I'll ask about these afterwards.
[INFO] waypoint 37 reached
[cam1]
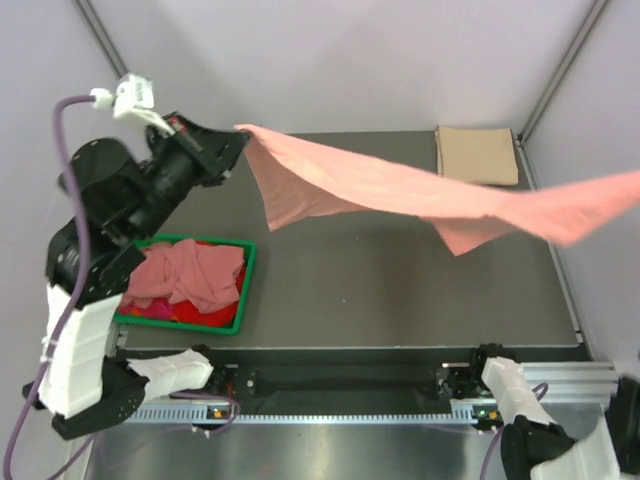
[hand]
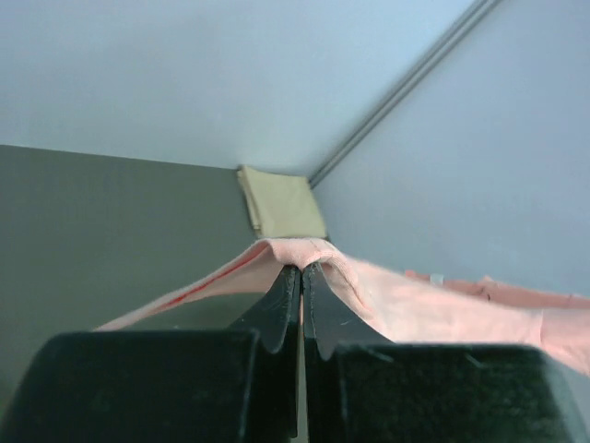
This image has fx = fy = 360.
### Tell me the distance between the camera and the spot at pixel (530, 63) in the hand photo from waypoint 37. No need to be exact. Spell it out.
seventy-five centimetres

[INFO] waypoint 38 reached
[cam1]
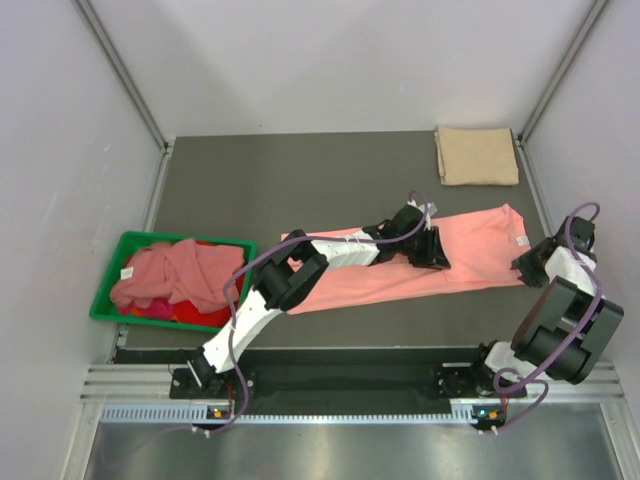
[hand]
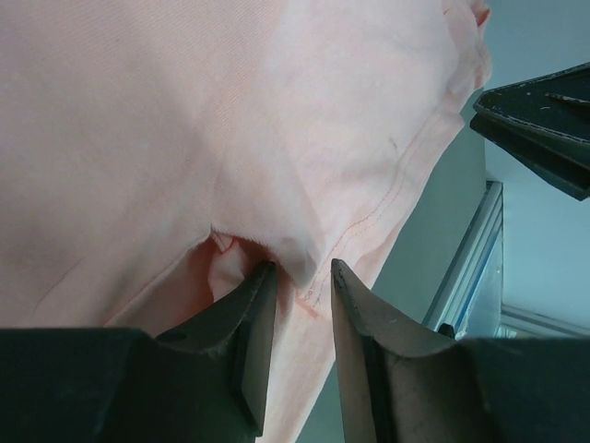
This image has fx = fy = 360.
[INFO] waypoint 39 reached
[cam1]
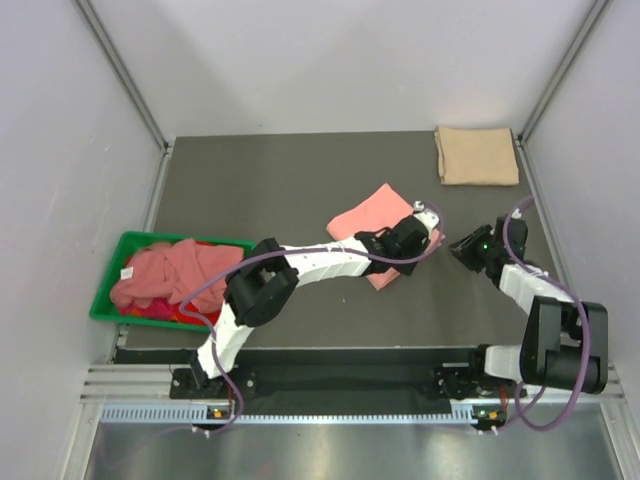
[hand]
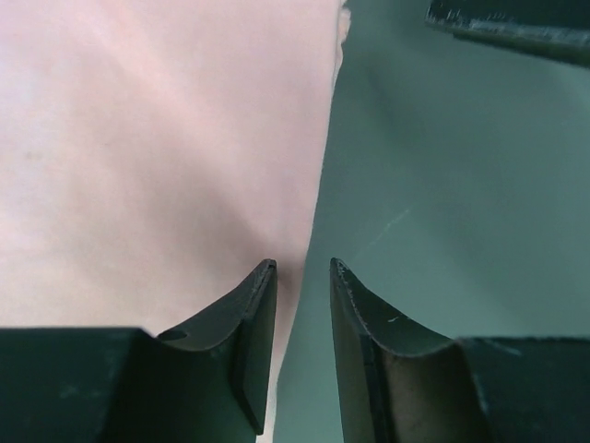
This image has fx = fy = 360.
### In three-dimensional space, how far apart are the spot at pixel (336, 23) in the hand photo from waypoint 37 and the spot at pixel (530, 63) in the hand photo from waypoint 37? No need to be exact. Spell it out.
forty-two centimetres

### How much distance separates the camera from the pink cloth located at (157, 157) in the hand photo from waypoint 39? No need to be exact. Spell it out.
fifteen centimetres

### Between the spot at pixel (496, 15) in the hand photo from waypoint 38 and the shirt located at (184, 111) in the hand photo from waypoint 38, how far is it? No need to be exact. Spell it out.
thirty-seven centimetres

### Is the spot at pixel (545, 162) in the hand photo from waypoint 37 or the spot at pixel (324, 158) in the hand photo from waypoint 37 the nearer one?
the spot at pixel (545, 162) in the hand photo from waypoint 37

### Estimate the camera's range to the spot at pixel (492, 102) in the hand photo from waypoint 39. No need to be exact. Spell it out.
eighteen centimetres

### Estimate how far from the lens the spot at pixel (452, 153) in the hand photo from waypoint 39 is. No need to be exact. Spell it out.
eighteen centimetres

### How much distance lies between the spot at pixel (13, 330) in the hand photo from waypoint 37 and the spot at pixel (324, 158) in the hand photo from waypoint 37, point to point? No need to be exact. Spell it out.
eighty-six centimetres

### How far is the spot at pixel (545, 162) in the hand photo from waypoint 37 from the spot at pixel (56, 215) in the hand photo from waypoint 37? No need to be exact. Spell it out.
ninety-six centimetres

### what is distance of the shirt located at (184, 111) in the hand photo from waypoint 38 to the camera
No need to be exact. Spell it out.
ten centimetres

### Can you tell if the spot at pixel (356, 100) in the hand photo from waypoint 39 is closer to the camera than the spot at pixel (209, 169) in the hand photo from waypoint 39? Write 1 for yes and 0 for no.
0

